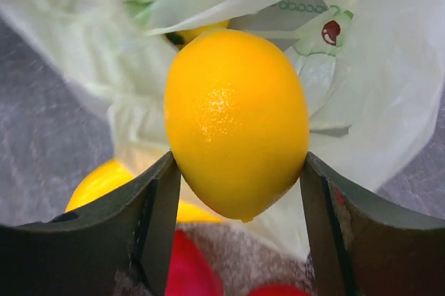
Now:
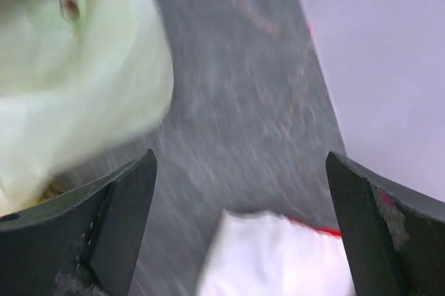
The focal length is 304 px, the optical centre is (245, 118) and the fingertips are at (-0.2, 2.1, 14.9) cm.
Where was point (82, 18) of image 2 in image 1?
[341, 36]
